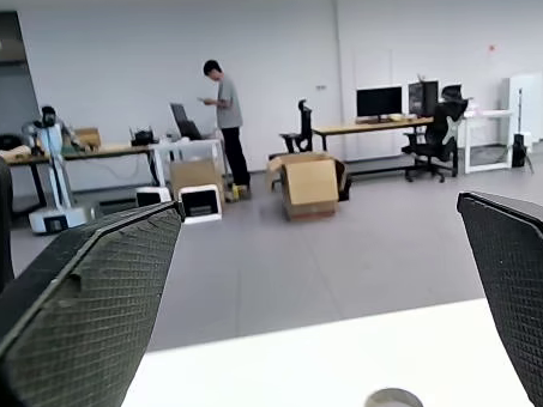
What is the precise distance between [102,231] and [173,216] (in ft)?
0.090

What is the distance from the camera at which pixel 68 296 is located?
0.060 meters

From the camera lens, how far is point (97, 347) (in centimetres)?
6.6

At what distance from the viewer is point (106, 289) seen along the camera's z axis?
0.068 metres

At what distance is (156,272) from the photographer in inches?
3.40

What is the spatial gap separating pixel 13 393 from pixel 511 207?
0.302 ft

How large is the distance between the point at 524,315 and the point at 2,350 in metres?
0.086

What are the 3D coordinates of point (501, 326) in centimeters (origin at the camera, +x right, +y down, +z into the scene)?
(5.1, 2.7, 7.9)

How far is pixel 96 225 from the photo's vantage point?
2.89 inches

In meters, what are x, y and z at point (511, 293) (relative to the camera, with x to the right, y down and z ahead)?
(0.050, 0.019, 0.074)

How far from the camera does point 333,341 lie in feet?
1.302

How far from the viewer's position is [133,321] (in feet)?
0.249

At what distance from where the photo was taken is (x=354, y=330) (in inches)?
16.18

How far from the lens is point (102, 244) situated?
68mm

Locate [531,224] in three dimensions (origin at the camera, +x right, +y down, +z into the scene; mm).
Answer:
(50, 4, 67)
